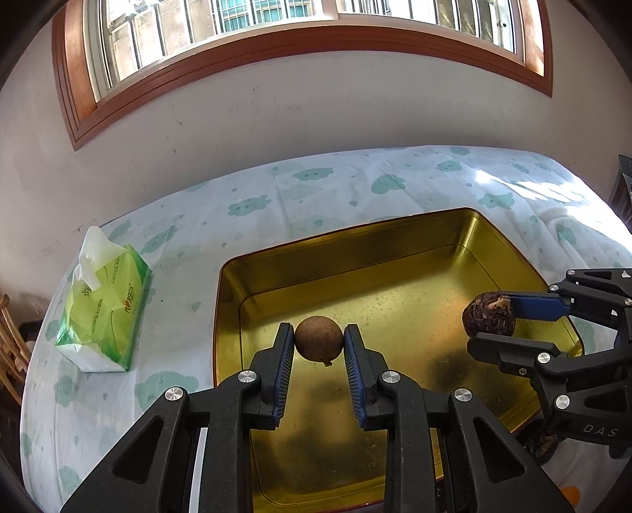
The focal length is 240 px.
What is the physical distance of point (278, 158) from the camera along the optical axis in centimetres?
54.2

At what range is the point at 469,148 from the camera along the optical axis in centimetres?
43.7

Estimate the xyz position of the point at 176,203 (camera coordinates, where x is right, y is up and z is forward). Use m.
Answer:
(-0.259, 0.118, 0.383)

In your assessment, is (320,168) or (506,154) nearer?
(320,168)

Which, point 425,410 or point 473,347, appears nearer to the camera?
point 425,410

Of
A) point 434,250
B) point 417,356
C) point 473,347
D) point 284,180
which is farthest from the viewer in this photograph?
point 284,180

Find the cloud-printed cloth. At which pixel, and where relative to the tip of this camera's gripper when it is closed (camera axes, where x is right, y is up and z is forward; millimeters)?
(356, 190), offset (56, 145, 200)

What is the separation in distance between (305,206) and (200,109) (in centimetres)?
39.2

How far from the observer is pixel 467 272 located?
0.674 feet

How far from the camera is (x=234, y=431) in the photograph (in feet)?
0.173

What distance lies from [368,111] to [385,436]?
0.597 metres

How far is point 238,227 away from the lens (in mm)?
297

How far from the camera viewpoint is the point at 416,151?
0.425 meters

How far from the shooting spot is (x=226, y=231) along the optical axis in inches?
11.71

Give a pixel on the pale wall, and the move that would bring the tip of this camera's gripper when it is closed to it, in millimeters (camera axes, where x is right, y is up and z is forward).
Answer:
(277, 118), offset (-90, 371, 341)

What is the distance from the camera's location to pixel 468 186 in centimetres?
31.8

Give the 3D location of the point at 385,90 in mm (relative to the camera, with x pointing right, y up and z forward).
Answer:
(160, 413, 439)

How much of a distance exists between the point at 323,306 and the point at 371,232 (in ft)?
0.241

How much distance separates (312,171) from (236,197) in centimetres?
13.2
